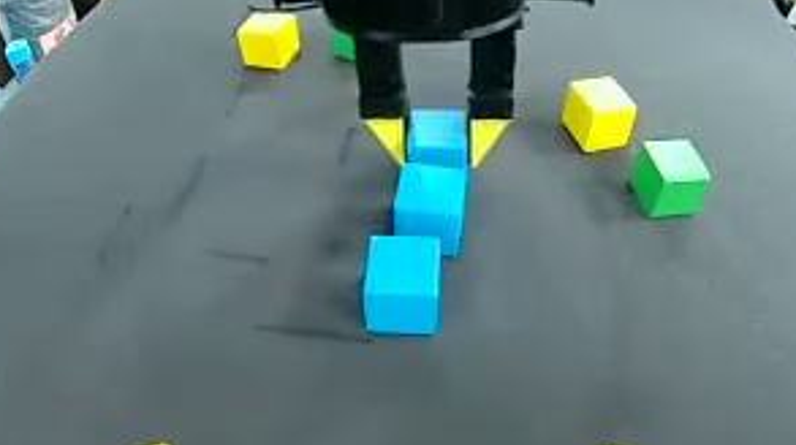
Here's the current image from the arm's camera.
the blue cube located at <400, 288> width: 0.029 m
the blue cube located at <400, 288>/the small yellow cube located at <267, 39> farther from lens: the small yellow cube
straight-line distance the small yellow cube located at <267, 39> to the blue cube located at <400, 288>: 0.221 m
